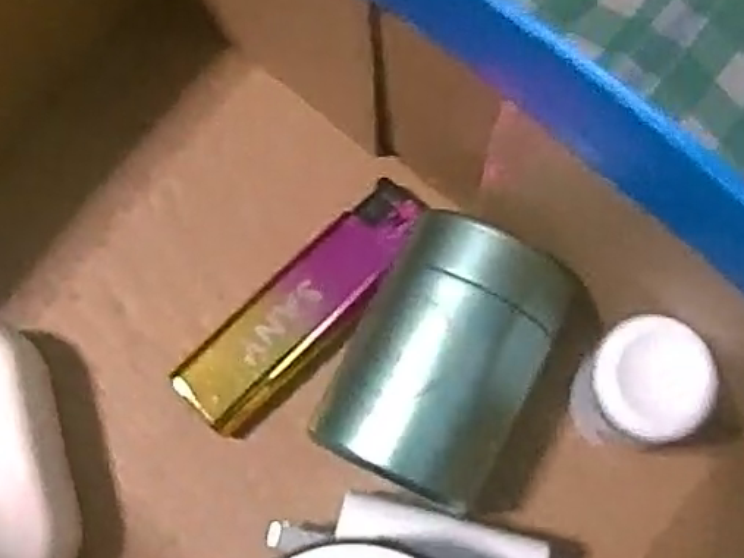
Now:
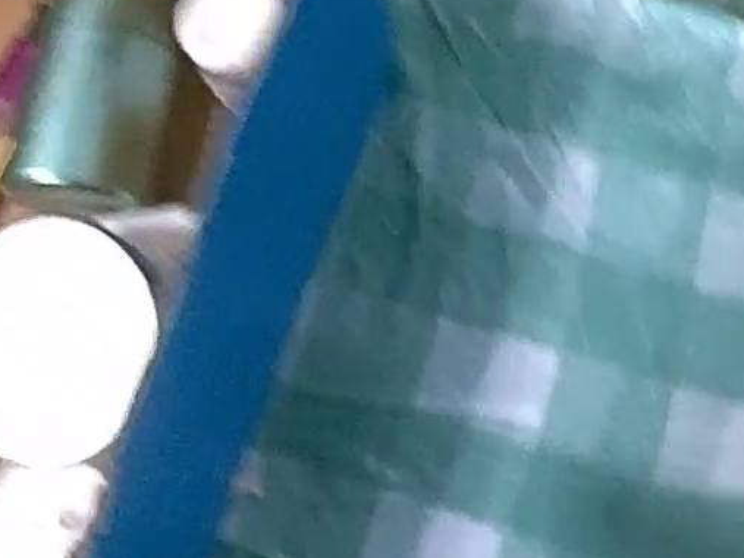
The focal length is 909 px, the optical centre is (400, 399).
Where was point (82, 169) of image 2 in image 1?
[422, 463]
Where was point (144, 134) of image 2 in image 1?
[496, 434]
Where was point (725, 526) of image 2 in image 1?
out of view
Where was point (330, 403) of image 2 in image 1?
out of view
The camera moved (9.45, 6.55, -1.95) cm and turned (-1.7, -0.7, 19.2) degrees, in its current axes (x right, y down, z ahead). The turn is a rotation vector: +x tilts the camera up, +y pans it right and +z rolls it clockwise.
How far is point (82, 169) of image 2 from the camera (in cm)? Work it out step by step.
Match in image 1: (422, 463)
Lens distortion: too large to triangulate
Depth by eye ≈ 21.9 cm
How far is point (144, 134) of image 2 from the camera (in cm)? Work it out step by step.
Match in image 1: (496, 434)
Lens distortion: too large to triangulate
Depth by eye ≈ 22.6 cm
